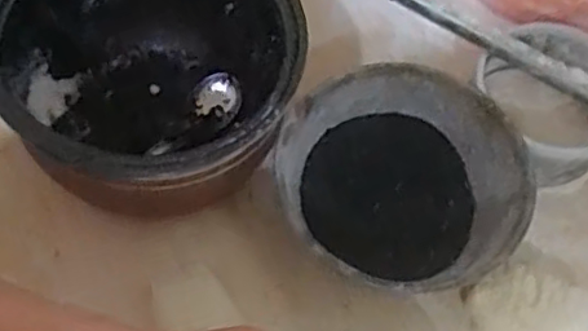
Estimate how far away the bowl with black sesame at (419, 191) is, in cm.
59.5
